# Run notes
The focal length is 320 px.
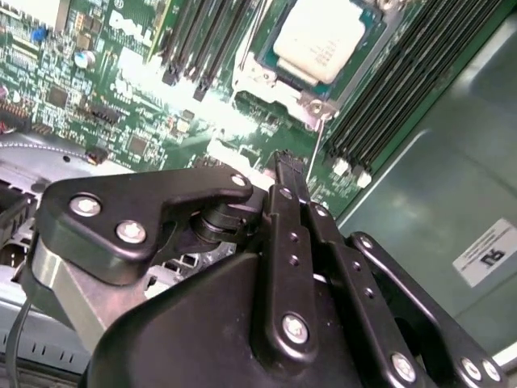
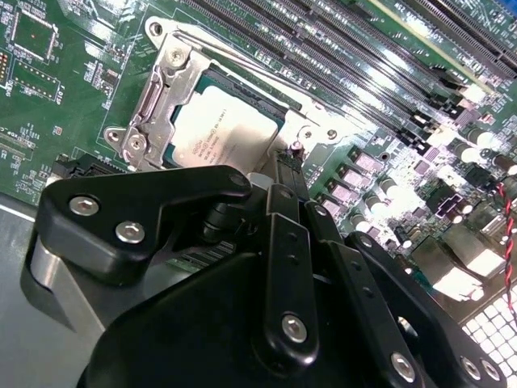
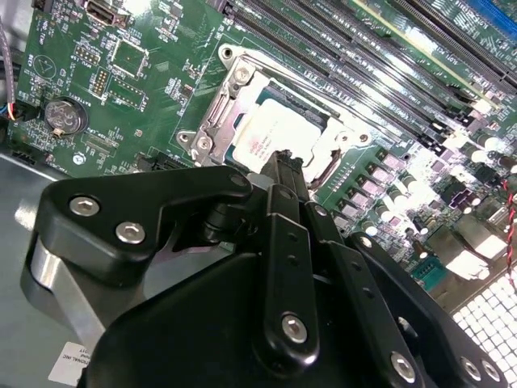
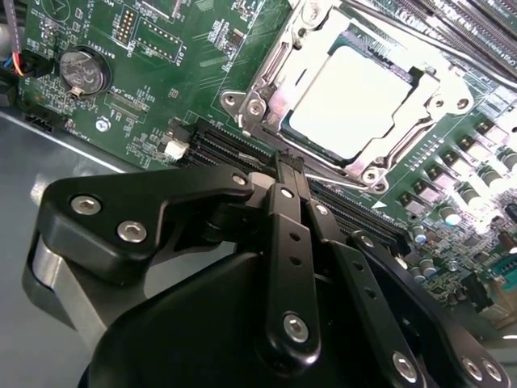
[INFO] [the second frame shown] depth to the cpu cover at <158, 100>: 14.6 cm
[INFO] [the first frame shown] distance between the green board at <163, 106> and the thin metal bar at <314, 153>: 10.9 cm
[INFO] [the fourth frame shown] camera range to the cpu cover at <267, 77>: 14.2 cm
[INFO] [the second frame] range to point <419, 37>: 13.9 cm
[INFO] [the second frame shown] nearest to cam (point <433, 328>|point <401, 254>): Point <433, 328>
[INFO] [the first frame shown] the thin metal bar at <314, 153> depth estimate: 22.8 cm
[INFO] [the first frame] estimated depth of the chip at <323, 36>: 18.4 cm
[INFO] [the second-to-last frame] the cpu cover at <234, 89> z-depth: 17.7 cm
